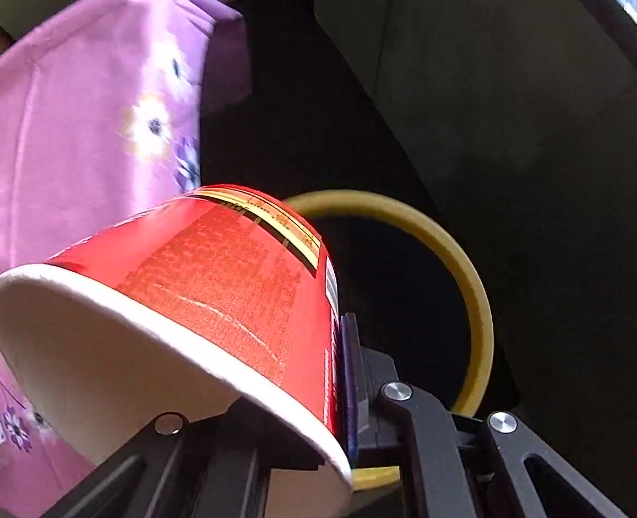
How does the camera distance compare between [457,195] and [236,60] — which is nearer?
[236,60]

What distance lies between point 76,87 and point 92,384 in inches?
9.68

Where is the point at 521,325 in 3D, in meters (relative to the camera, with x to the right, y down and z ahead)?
(0.429, 0.146, 0.619)

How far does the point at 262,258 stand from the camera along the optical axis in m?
0.091

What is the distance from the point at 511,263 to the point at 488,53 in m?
0.383

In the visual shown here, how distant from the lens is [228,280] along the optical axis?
0.075 m

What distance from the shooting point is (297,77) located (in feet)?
2.985

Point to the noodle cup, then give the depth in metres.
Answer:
(200, 301), 0.064 metres

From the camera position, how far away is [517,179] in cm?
43.8

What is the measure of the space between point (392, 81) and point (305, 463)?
790mm

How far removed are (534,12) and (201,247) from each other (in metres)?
0.396

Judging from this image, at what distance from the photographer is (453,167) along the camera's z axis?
0.624 metres

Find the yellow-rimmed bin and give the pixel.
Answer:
(469, 301)

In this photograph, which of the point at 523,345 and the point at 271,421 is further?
the point at 523,345

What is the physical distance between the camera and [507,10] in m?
0.269

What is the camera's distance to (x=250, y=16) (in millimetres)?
953

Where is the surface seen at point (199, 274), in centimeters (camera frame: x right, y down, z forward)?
(-2.6, 0.4, 7.1)

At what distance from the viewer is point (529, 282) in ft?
1.722

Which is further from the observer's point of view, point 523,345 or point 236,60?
point 523,345
